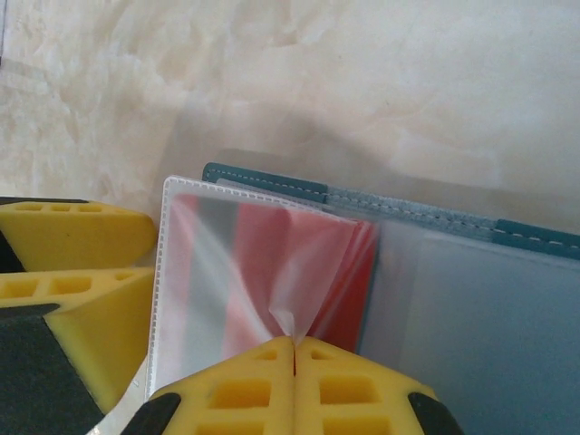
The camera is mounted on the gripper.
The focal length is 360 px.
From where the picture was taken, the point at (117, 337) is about 100 mm away.
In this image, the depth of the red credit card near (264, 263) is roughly 94 mm.
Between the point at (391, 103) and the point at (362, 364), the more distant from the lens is the point at (391, 103).
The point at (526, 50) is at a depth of 80 mm.
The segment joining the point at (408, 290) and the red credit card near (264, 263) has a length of 39 mm.
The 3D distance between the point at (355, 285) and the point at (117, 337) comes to 68 mm.
